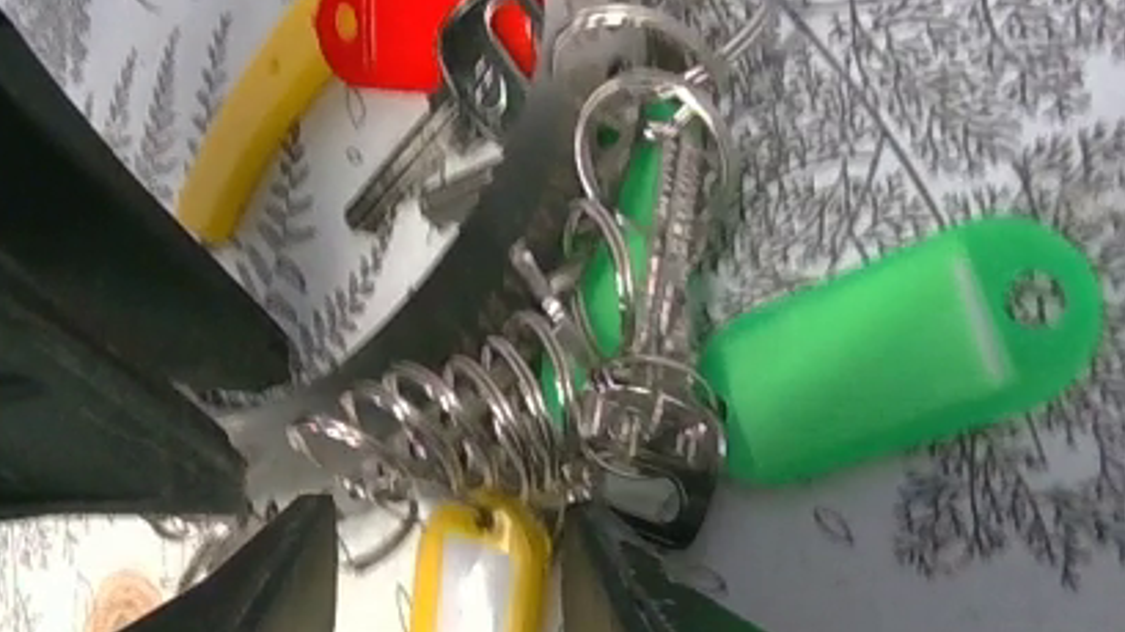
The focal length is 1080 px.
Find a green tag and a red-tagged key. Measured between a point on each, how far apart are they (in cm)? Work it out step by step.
Green tag: pixel (903, 353), depth ≈ 11.8 cm
Red-tagged key: pixel (383, 9), depth ≈ 17.5 cm
Offset in the image plane ≈ 8.4 cm
Depth offset = 17.5 - 11.8 = 5.7 cm
Distance = √(offset in the image plane² + depth offset²) = √(8.4² + 5.7²) = 10.2 cm
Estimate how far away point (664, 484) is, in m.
0.138
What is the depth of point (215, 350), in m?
0.195
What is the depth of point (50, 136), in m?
0.174
